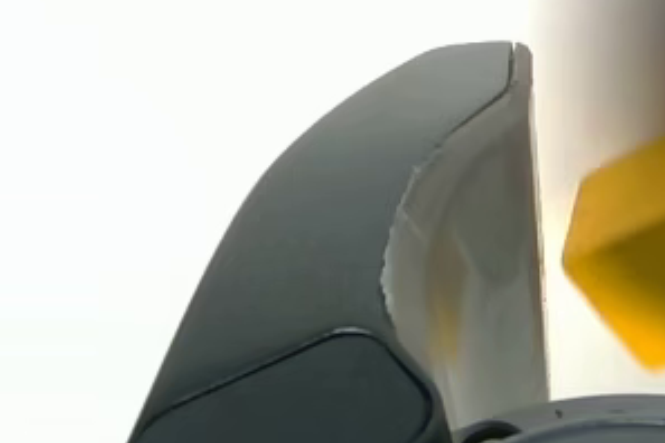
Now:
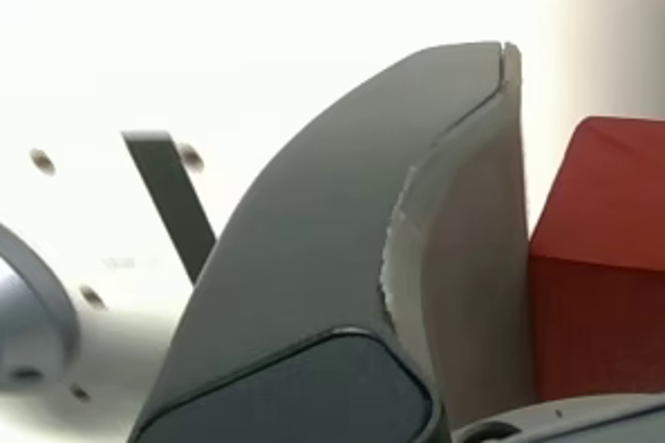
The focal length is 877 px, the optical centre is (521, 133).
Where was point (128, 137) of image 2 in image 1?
out of view
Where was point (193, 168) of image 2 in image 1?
out of view
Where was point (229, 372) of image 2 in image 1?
on the gripper
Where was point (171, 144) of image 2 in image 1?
out of view
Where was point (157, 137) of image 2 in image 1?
out of view
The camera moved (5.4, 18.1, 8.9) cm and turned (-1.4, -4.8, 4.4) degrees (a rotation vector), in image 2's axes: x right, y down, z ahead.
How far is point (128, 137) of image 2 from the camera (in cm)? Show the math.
In image 1: out of view, so can't triangulate
Depth by eye: about 30.0 cm
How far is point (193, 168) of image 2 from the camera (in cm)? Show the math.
In image 1: out of view, so can't triangulate
Depth by eye: about 30.1 cm
